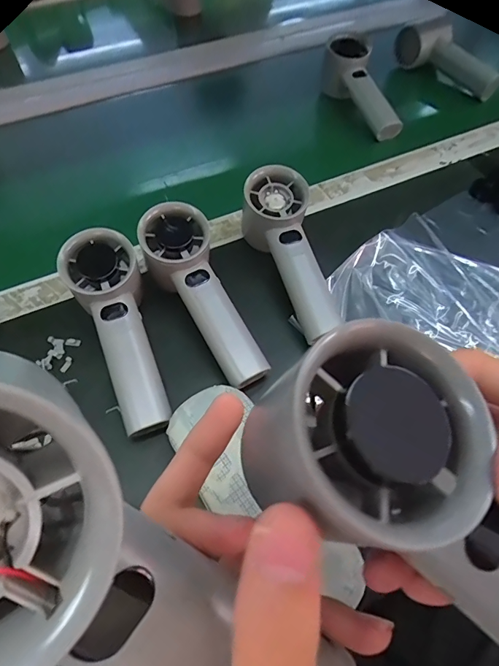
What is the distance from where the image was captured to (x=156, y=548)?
10.0 centimetres

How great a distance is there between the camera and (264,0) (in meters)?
1.081

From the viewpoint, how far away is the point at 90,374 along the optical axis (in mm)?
324

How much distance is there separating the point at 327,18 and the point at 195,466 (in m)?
0.848

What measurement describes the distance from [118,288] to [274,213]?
0.477ft

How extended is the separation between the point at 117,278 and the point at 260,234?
13.1cm

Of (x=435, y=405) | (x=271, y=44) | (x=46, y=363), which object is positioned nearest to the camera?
(x=435, y=405)

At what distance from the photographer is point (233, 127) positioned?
118.3 centimetres

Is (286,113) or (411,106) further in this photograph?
(286,113)

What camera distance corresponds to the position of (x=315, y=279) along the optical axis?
345 mm

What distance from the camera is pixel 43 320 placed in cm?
35.0

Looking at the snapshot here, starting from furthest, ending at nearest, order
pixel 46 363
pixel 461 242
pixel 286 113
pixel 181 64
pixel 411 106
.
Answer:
pixel 181 64
pixel 286 113
pixel 411 106
pixel 461 242
pixel 46 363

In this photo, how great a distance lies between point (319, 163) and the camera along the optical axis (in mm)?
717

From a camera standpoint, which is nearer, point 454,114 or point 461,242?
point 461,242

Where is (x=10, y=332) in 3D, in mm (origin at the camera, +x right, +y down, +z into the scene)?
(-199, 0, 339)

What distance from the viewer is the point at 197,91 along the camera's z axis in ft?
3.859

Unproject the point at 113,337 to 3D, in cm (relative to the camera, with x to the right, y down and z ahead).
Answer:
(-10.1, 0.3, 30.2)

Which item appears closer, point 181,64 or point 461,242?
point 461,242

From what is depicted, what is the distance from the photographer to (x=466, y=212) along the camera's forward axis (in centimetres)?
41.6

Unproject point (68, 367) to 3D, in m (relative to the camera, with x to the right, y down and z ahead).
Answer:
(-0.145, 0.028, 0.326)

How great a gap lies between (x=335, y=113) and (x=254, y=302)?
1.162 ft

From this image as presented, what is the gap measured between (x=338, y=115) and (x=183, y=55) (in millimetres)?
617

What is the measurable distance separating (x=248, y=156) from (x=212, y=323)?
101.6cm
